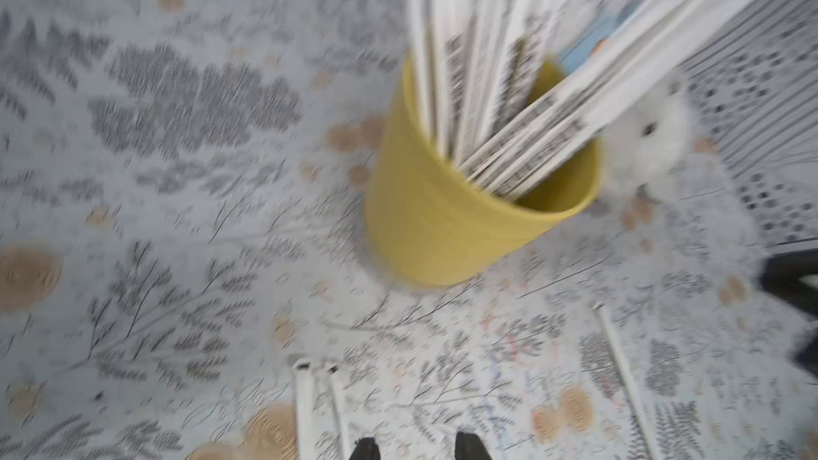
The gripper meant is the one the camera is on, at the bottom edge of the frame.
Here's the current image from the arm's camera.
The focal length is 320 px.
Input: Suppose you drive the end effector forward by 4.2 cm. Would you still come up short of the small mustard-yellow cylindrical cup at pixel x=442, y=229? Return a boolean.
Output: true
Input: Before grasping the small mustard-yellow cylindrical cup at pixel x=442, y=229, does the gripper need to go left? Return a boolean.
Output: false
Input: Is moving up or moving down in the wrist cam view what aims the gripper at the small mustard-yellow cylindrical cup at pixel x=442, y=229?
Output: up
